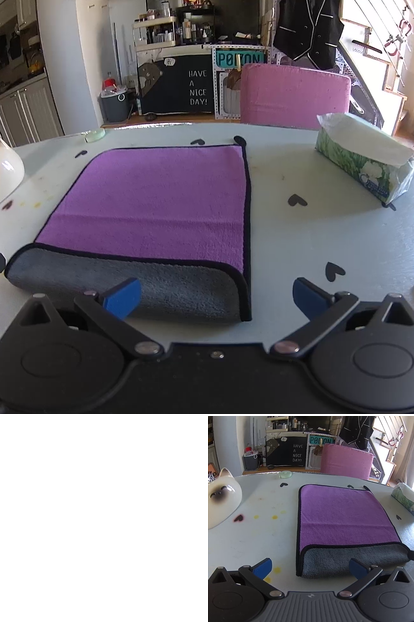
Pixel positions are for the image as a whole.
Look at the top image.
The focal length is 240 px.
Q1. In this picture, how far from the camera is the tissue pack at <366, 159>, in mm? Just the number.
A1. 287

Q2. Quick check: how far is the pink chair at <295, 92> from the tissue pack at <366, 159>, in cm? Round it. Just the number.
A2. 126

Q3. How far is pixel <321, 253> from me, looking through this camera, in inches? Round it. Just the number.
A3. 9

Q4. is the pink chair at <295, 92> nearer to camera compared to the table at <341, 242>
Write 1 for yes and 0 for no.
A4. 0

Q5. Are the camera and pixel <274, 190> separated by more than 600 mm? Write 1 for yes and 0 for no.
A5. 0

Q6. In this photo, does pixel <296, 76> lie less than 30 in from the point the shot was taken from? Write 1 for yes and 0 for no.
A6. 0

